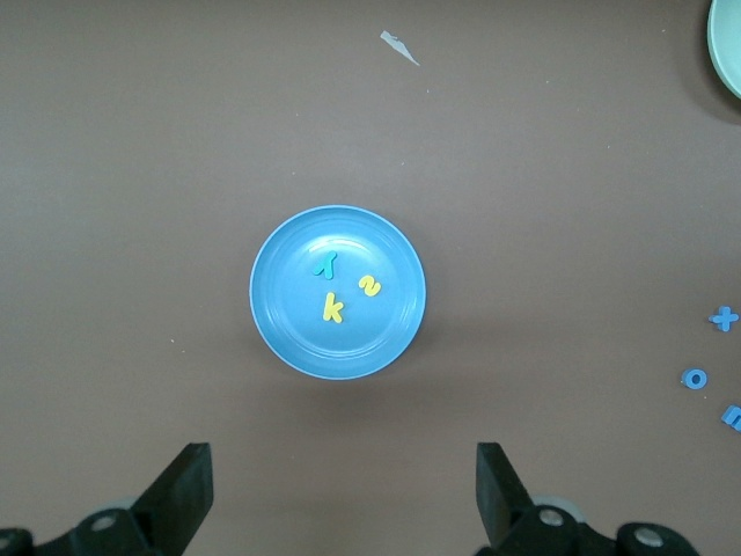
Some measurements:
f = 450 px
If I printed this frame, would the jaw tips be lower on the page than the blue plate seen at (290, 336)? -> Yes.
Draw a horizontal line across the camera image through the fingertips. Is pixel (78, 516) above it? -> No.
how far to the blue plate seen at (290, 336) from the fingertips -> 36.7 cm.
